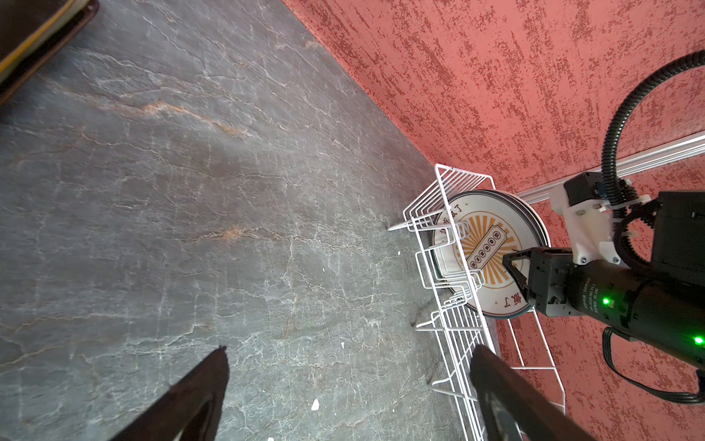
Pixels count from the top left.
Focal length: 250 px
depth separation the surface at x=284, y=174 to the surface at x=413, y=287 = 5 inches
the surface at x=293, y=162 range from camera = 12 inches
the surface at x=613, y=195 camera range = 9 inches
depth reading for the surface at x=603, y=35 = 16 inches
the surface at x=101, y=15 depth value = 8 inches
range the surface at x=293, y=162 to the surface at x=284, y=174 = 1 inch
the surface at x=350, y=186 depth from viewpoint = 15 inches
